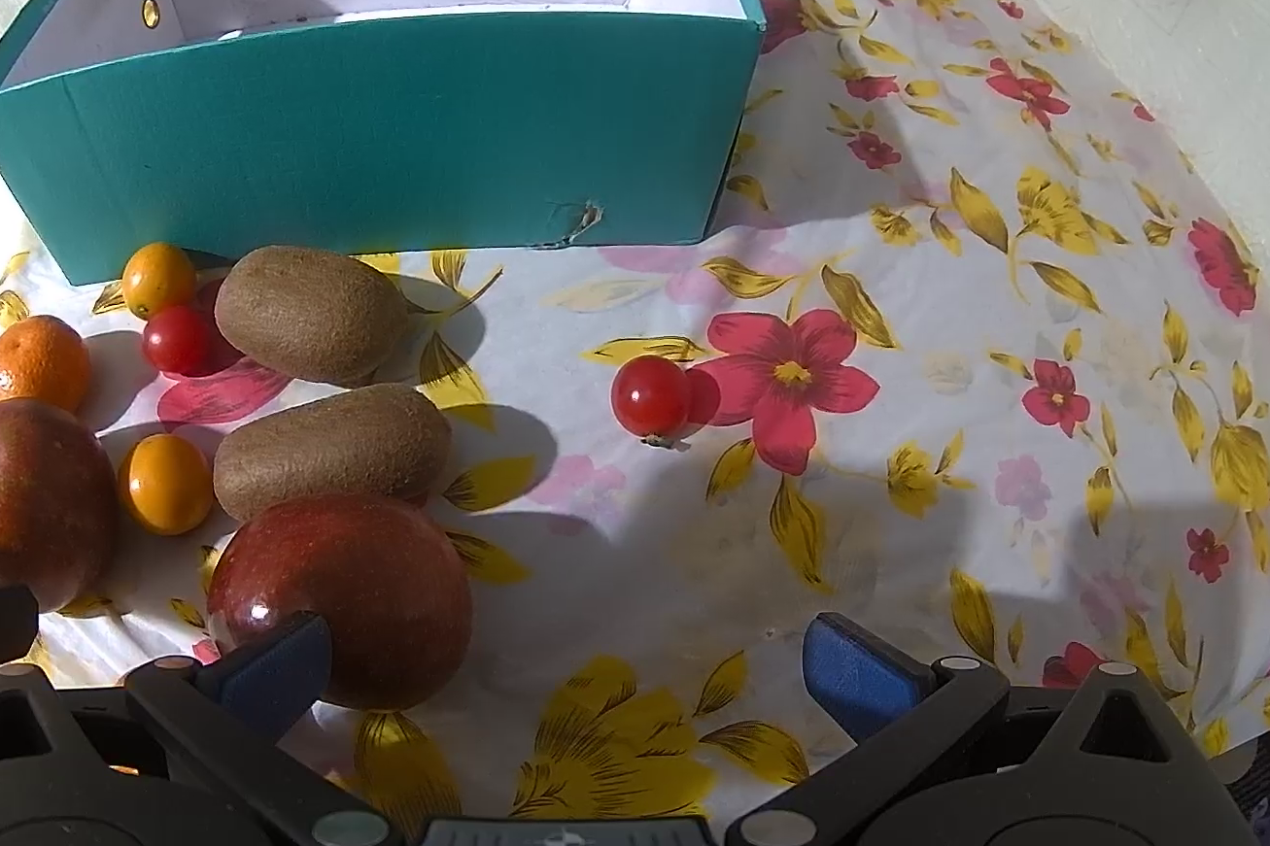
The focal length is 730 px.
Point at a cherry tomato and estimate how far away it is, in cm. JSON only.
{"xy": [649, 396], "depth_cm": 23.3}
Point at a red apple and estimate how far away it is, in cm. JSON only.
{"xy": [368, 562], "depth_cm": 16.3}
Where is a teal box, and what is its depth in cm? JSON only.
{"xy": [487, 41], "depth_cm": 18.9}
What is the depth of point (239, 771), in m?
0.063
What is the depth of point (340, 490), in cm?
19.5
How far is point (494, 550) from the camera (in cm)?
22.5
